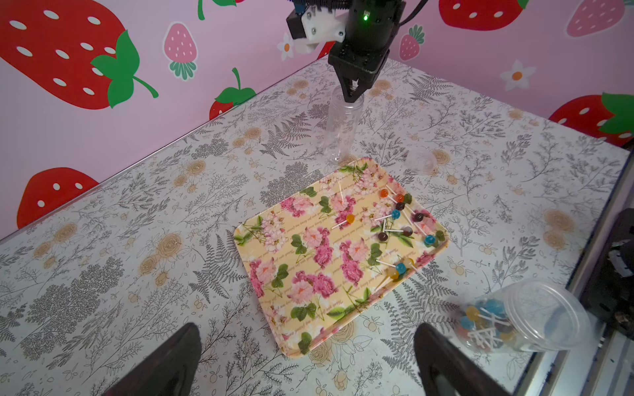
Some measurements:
**Question:** I need the approach-axis distance from the fingertips to the candies. Measure in centimeters. Round it.
**Answer:** 26cm.

**Question:** I need the approach-axis distance from the fingertips to the flowered tray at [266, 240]. Measure in centimeters. Round it.
**Answer:** 24cm.

**Question:** What's the horizontal offset of the flowered tray from the tool tip in this view (centimeters)? Round it.
**Answer:** 7cm left.

**Question:** which way to nudge the arm for the candies, left or right
**Answer:** Right.

